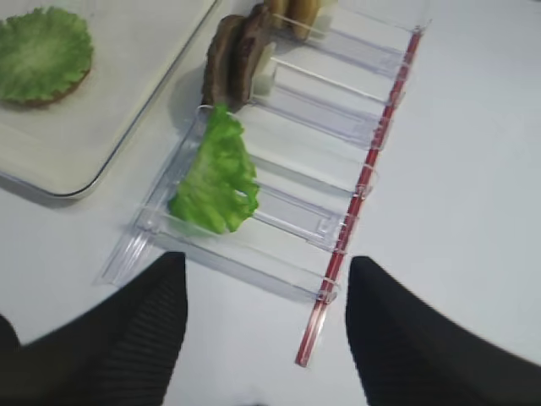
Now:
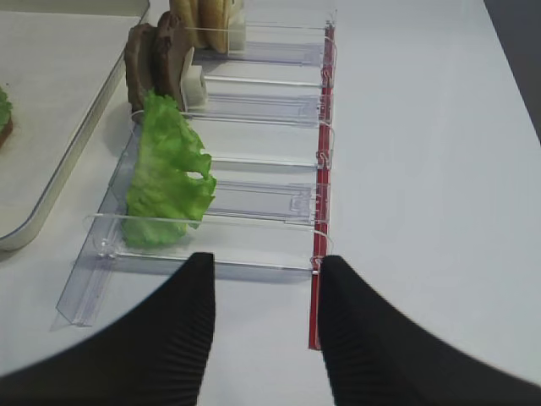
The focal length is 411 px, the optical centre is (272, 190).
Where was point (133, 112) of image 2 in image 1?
[203, 104]
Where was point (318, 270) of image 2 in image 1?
[322, 297]
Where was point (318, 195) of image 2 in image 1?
[344, 225]
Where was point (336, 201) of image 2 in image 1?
[360, 235]
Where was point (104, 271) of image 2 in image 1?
[145, 242]
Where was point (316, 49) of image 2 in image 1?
[395, 57]
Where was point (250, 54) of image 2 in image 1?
[329, 45]
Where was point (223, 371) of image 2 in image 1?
[222, 360]
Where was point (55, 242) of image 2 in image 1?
[110, 200]
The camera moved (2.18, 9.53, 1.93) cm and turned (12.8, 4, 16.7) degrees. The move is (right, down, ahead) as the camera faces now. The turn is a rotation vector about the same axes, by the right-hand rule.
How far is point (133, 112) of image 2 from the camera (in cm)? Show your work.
Match in image 1: (203, 104)
Lens distortion: small
With the camera's turn undone = (203, 104) rotated by (-12.8, -4, -16.7) degrees = (166, 223)
Parallax in y = 223 - 112 = 111 px
Pixels from centre = 223 - 190 = 33 px
Depth = (focal length · move down - pixels from centre · move ahead) / parallax = (411 · 9.53 - 33 · 1.93) / 111 = (3916.83 - 63.69) / 111 = 3853.14 / 111 = 34.7 cm
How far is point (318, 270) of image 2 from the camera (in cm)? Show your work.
Match in image 1: (322, 297)
Lens distortion: small
With the camera's turn undone = (322, 297) rotated by (-12.8, -4, -16.7) degrees = (341, 383)
Parallax in y = 383 - 270 = 113 px
Pixels from centre = 383 - 190 = 193 px
Depth = (focal length · move down - pixels from centre · move ahead) / parallax = (411 · 9.53 - 193 · 1.93) / 113 = (3916.83 - 372.49) / 113 = 3544.34 / 113 = 31.4 cm
